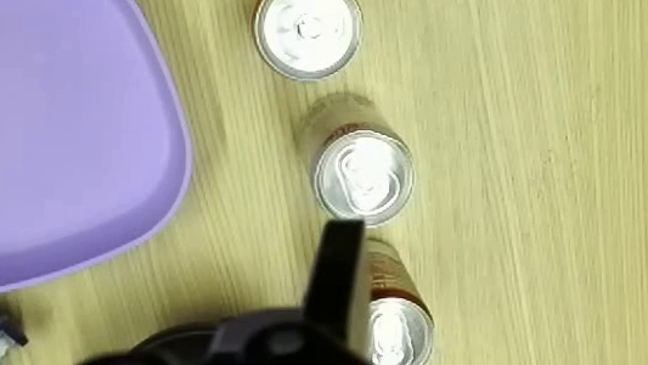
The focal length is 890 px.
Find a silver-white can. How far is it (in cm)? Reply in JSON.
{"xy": [305, 9], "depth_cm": 44.7}
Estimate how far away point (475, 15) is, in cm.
57.3
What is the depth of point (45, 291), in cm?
55.0
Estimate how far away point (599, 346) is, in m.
0.648
